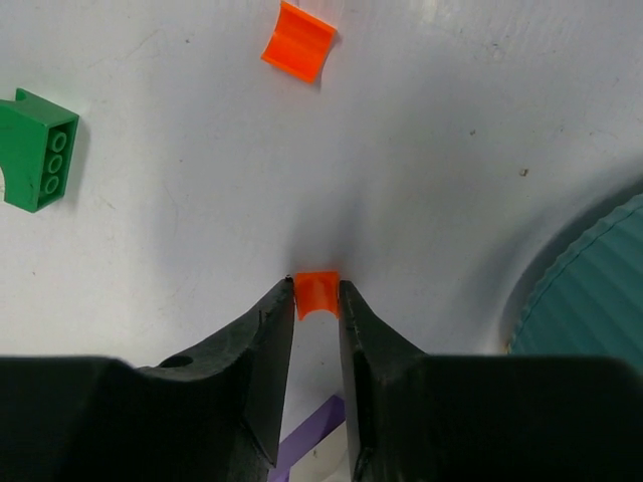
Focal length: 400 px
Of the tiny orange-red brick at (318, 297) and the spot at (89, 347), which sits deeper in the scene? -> spot at (89, 347)
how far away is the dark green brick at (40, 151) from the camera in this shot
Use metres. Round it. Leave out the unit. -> 0.12
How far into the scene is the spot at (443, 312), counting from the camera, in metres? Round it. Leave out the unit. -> 0.16
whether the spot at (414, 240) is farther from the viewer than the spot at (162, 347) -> No
